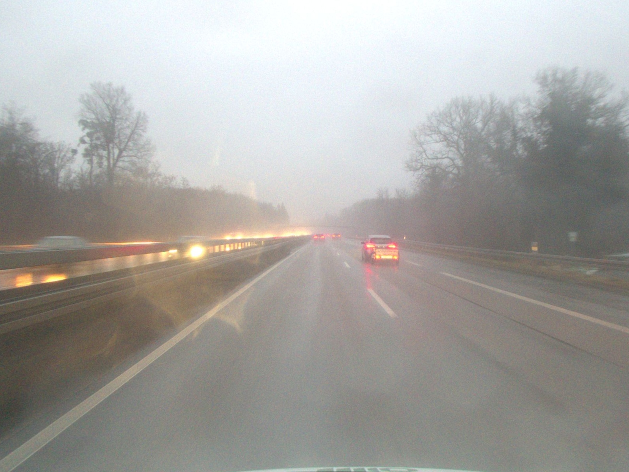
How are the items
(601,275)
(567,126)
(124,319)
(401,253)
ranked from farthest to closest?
(567,126), (401,253), (601,275), (124,319)

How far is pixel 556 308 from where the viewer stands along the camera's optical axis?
46.4ft

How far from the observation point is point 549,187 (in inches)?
2360

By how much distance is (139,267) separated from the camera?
13.6 m

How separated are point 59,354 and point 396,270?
2612 cm

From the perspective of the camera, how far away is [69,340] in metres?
7.16

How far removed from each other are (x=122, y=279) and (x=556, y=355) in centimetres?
791

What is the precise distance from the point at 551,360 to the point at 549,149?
188ft

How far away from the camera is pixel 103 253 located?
34.7 ft

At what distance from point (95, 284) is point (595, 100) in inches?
2287

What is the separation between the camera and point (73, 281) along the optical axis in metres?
9.12

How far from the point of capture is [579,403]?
5885 mm

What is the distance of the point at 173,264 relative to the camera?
16142 mm

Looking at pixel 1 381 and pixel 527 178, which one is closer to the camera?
pixel 1 381

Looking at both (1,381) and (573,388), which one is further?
(573,388)

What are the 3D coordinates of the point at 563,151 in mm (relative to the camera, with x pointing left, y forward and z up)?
(-23579, 59420, 7639)

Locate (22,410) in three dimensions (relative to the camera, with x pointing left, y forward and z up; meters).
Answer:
(2.45, 5.41, -1.39)

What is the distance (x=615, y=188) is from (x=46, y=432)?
7487 centimetres

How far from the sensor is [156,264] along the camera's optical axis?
14.8m

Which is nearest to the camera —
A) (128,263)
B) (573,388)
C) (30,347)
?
(573,388)

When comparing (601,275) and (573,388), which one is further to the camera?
(601,275)

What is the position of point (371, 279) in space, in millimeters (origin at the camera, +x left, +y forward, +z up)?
(-2870, 31797, -2088)

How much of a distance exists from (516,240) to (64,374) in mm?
27416
